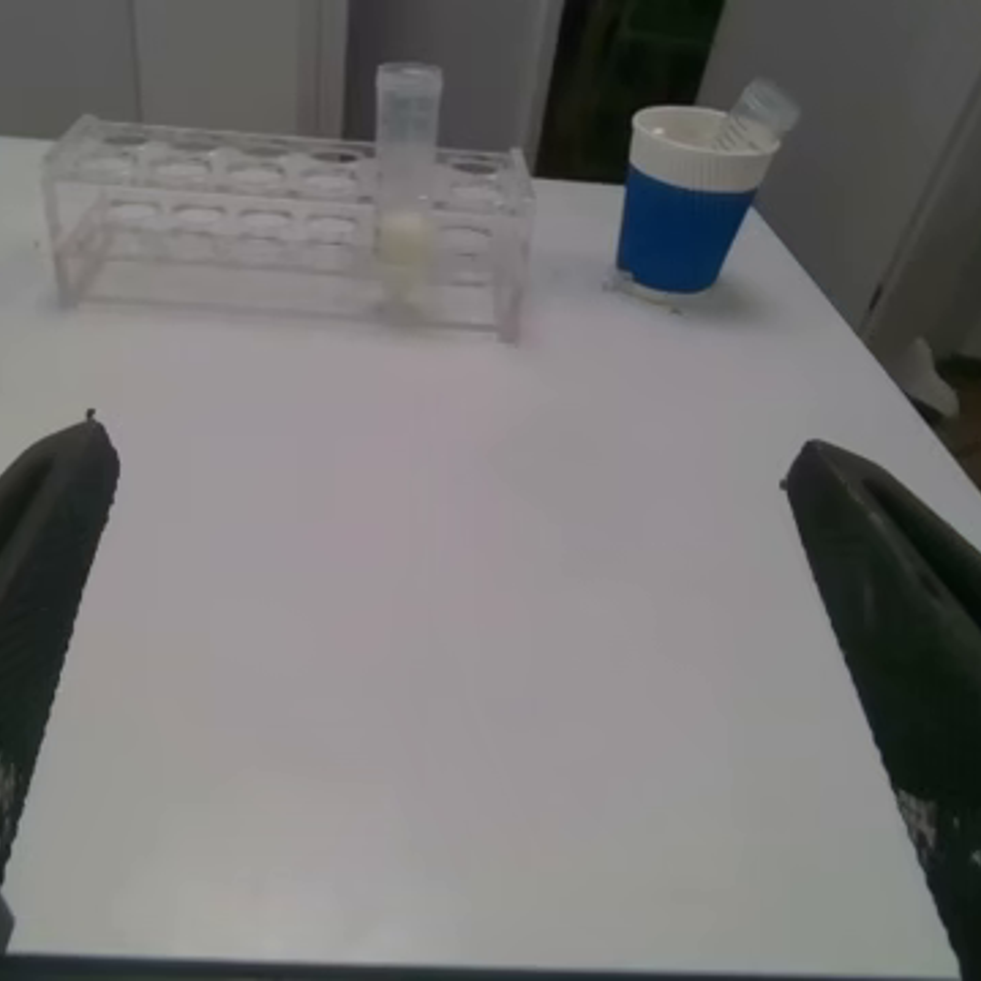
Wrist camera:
Moving sideways at a steady speed, the cup at (x=696, y=178) would exit the picture slowest by heading which way, right or left?
left
If the test tube at (x=412, y=83) tows the cup at (x=696, y=178) behind it, which way is the pair heading in the image, left or right?
left
